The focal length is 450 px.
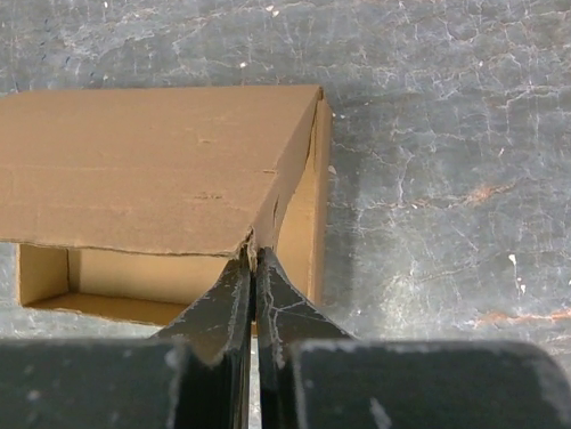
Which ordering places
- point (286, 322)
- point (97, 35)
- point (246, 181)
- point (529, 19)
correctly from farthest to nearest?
point (97, 35) → point (529, 19) → point (246, 181) → point (286, 322)

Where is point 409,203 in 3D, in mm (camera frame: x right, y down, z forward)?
(103, -9, 377)

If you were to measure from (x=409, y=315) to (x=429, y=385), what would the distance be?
14.49 inches

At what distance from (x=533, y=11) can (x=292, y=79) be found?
0.642 ft

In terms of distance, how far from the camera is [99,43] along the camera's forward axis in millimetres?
417

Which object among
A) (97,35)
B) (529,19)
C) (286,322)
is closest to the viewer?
(286,322)

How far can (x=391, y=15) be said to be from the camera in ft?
1.220

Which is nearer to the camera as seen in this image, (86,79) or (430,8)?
(430,8)

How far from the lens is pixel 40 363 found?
0.107 ft

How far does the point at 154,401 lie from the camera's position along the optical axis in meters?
0.031

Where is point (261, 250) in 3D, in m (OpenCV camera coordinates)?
(-0.008, 0.011, 0.139)

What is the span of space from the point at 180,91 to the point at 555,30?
0.295m

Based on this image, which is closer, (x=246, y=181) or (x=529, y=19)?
(x=246, y=181)

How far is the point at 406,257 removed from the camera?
380 mm

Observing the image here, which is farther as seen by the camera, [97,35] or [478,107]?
[97,35]

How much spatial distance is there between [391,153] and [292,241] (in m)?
0.111

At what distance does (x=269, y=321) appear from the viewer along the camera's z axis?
8.7cm

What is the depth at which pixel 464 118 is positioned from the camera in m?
0.367

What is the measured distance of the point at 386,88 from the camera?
375 millimetres

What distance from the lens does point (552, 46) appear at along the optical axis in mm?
353

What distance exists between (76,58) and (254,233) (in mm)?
378

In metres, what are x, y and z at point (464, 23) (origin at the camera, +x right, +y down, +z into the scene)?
(0.144, -0.154, 0.363)

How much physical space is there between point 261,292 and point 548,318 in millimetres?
343
